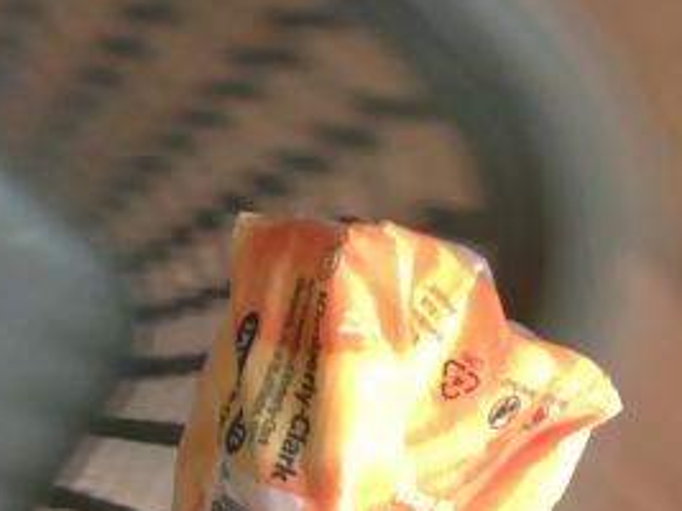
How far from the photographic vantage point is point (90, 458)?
1.126 ft

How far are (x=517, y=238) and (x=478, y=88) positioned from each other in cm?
4.0

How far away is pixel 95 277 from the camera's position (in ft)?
1.233

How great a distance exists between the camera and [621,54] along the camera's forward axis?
552 millimetres

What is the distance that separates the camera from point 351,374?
0.248 ft

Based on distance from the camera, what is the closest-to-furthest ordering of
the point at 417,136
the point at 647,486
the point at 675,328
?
the point at 417,136 → the point at 647,486 → the point at 675,328

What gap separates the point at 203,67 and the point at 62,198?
147 mm

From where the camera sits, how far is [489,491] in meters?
0.100

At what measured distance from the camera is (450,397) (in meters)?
0.094

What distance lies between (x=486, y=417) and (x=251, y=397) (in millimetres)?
31

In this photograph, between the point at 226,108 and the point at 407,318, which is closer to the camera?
the point at 407,318

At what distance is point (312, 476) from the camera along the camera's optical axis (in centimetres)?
7.4

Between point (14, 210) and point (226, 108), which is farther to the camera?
point (14, 210)

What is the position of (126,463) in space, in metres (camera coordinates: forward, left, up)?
(0.317, 0.085, -0.082)

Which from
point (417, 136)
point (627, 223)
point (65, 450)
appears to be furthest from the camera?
point (65, 450)

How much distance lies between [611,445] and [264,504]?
0.549 meters

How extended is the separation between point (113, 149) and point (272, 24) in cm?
12.0

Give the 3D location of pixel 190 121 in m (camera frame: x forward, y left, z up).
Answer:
(0.277, 0.051, 0.045)

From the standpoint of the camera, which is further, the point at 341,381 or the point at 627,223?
the point at 627,223

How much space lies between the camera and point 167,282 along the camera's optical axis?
14.45 inches

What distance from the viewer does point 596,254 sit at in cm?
20.1

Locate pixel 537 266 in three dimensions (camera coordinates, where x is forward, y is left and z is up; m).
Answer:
(0.211, -0.048, -0.003)

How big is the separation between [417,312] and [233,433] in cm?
2.3
